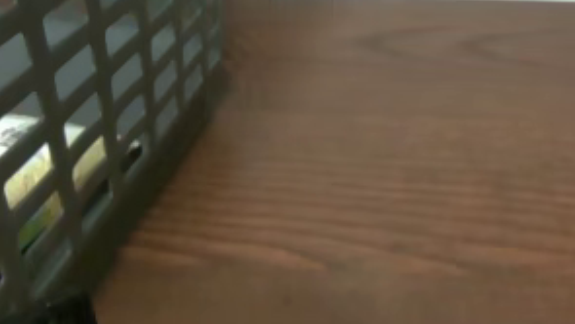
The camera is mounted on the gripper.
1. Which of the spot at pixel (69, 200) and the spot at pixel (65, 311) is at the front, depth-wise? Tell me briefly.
The spot at pixel (65, 311), it seems.
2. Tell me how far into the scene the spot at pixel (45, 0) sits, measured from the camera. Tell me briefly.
Estimated at 235 mm.
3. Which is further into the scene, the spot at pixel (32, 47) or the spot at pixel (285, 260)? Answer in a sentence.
I think the spot at pixel (285, 260).
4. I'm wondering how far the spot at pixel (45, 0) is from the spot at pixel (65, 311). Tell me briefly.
Around 168 mm.
